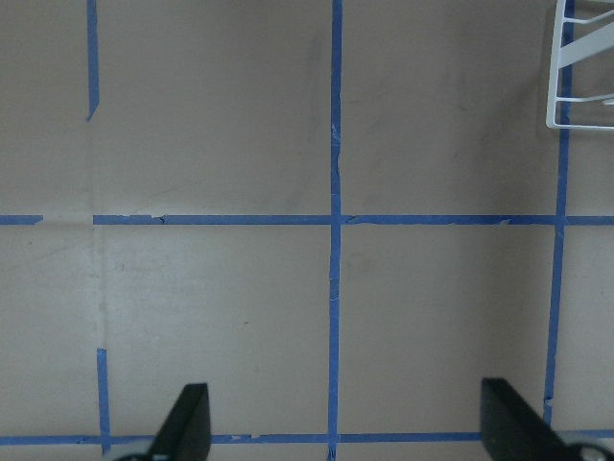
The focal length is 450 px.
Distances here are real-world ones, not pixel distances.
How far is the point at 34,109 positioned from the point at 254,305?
29.8 cm

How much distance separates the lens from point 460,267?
0.473 meters

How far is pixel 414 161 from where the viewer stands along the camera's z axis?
46.1 cm

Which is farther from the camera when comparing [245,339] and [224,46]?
[245,339]

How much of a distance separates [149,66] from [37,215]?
0.190 metres

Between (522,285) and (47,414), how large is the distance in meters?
0.528

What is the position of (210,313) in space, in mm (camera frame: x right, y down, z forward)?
(-104, 88, 471)

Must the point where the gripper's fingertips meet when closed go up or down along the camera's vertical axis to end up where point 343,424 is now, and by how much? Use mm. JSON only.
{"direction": "down", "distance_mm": 153}

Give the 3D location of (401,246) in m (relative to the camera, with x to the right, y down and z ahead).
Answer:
(0.097, 0.017, 0.469)

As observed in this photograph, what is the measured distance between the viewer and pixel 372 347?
18.86 inches

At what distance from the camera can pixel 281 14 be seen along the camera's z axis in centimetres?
44.4

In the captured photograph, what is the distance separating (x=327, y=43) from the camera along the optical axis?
1.467ft

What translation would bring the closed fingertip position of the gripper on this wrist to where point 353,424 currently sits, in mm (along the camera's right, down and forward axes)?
(37, 153, 327)

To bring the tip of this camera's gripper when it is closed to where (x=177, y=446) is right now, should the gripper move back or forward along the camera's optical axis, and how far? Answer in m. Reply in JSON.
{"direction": "back", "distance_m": 0.049}

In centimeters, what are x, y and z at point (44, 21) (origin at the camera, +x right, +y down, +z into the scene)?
(-26.1, -20.7, 43.8)

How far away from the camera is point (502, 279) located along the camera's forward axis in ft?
1.560

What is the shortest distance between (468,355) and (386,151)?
237 mm

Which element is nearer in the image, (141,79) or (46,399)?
(141,79)

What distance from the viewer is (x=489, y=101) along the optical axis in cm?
45.7

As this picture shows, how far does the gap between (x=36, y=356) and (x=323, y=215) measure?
1.110ft

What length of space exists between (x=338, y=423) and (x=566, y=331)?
0.267m

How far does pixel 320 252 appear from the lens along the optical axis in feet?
1.534

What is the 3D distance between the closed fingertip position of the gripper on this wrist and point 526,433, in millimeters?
64

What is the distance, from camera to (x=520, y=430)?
11.7cm
